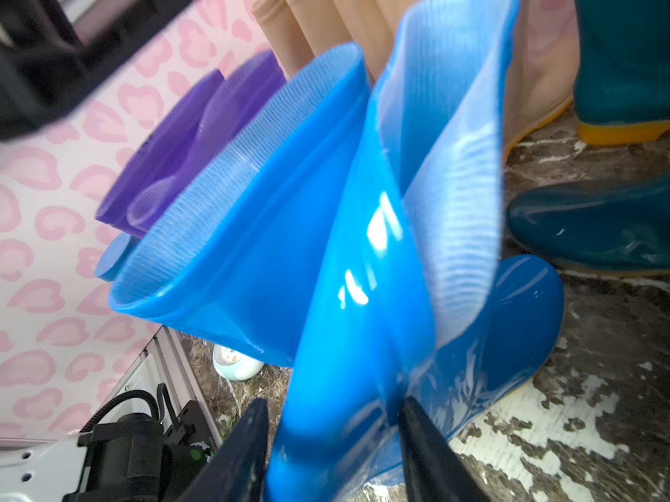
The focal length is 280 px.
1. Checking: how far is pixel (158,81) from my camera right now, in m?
roughly 0.464 m
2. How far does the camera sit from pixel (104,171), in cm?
roughly 45.7 cm
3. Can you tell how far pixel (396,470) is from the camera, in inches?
roughly 6.0 in
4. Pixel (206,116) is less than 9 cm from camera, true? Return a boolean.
false
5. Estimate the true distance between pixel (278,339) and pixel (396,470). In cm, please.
roughly 9.4 cm
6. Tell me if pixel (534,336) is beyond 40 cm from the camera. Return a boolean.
false
